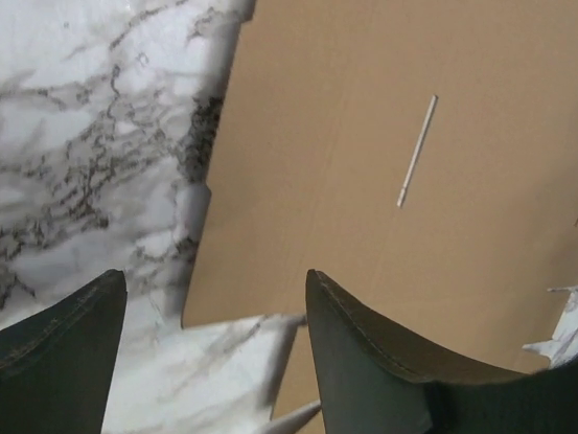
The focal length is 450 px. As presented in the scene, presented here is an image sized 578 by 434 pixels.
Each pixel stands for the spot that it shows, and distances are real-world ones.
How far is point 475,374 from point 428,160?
0.199m

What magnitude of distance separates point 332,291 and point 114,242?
8.1 cm

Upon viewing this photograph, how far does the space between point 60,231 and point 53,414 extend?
0.241 feet

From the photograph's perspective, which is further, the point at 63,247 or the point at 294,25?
the point at 294,25

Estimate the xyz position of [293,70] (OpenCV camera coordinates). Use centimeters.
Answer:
(0.1, -5.8, 18.0)

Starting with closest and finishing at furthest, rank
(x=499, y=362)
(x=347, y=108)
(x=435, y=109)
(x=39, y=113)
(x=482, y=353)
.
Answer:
(x=39, y=113) → (x=347, y=108) → (x=435, y=109) → (x=482, y=353) → (x=499, y=362)

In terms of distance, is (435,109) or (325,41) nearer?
(325,41)

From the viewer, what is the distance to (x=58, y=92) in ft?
0.421

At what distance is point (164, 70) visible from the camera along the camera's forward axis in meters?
0.147

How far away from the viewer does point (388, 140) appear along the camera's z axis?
0.754 feet

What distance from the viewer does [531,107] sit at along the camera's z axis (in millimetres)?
306

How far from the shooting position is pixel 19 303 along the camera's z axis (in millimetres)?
141

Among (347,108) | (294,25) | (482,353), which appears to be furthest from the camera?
(482,353)

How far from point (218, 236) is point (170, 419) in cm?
9.0

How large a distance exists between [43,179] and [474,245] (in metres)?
0.275

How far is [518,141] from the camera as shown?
311 millimetres

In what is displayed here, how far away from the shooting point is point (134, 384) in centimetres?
18.1

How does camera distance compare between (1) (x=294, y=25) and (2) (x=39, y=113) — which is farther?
(1) (x=294, y=25)

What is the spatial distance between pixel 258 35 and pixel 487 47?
0.488 ft

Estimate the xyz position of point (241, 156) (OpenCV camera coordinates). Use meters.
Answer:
(-0.019, -0.024, 0.177)

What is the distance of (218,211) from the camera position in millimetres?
179

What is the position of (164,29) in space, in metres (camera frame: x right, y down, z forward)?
(-0.040, -0.060, 0.143)

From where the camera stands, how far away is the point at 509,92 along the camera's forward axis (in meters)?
0.284
